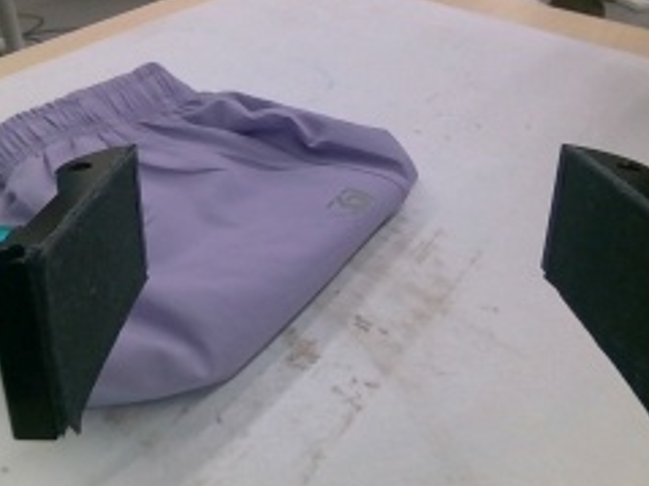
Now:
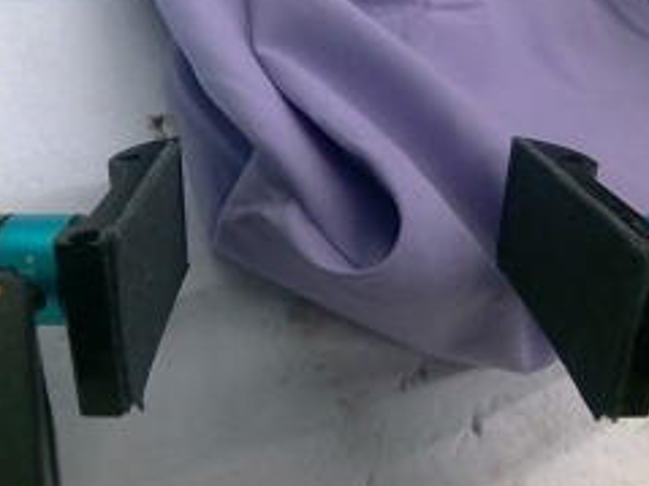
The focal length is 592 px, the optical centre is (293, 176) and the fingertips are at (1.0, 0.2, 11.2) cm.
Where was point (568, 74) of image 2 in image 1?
[227, 222]
